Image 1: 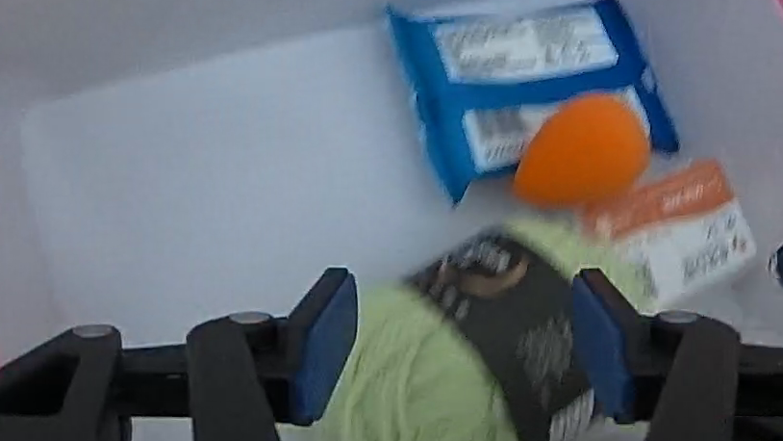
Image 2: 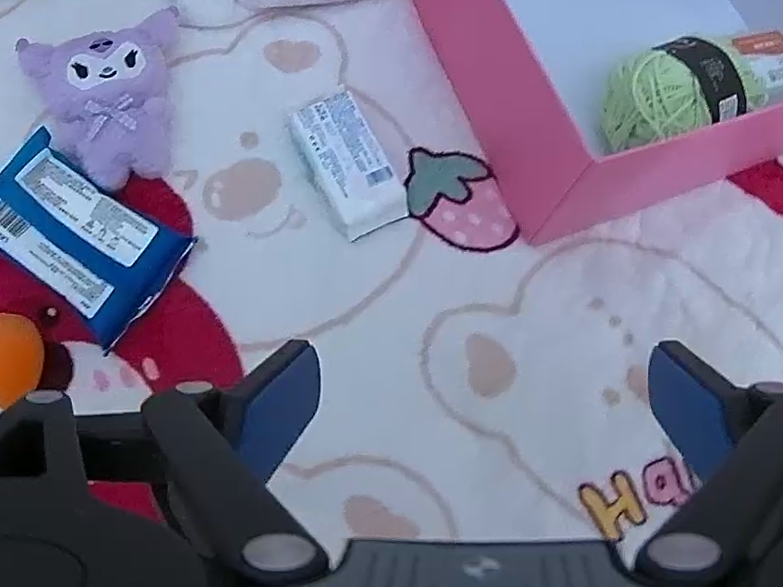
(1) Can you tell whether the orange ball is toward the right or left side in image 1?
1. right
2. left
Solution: 1.
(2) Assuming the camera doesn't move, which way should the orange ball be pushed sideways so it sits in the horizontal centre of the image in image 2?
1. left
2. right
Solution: 2.
